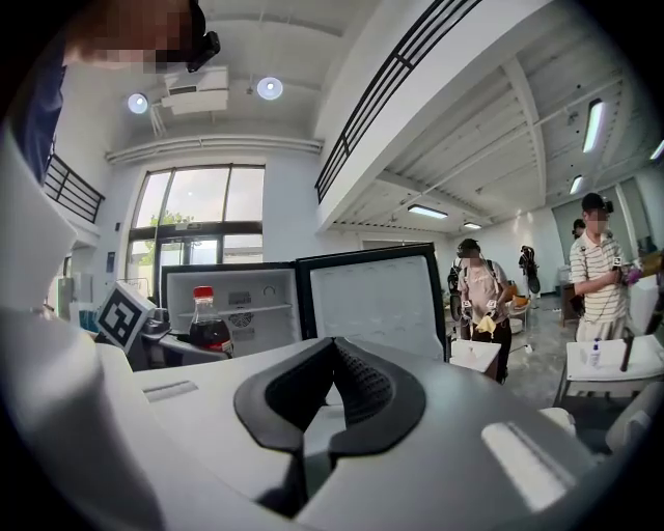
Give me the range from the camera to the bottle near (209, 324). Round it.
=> approximately 0.2 meters
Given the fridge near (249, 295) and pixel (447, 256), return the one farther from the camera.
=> pixel (447, 256)
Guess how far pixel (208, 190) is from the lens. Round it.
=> approximately 3.0 meters
